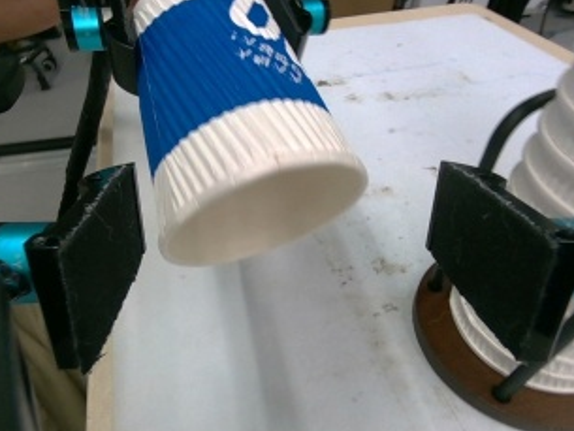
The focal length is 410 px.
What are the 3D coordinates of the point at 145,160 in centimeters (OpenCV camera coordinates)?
(-12.4, -4.8, 35.0)

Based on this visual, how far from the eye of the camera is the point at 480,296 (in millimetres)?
91

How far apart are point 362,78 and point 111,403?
1.299 ft

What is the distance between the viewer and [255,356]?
226 millimetres

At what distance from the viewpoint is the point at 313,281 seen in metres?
0.263

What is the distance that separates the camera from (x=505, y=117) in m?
0.176

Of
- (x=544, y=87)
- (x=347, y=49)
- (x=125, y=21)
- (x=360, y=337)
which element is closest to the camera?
(x=125, y=21)

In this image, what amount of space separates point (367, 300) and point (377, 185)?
11.0 centimetres

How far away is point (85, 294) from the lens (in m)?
0.073

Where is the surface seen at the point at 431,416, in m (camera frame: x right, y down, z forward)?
(0.071, 0.099, 0.208)

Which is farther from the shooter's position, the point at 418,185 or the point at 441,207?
the point at 418,185

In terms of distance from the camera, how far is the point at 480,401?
20.6 centimetres

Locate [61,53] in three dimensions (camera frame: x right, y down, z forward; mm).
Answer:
(-1134, -814, 1948)

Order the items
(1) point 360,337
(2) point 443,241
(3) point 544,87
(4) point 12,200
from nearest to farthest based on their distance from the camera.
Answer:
(2) point 443,241 → (1) point 360,337 → (3) point 544,87 → (4) point 12,200

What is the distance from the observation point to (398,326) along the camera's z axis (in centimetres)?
24.3

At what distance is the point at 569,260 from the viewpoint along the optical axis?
7.2cm

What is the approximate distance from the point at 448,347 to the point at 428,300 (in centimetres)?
2.9

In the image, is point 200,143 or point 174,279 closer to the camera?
point 200,143

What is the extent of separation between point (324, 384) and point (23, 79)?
390 mm

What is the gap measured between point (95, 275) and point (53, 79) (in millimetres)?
2058

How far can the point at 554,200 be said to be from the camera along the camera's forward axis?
0.154 meters

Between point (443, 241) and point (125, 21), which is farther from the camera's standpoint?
point (125, 21)

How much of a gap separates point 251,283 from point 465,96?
31.4 centimetres
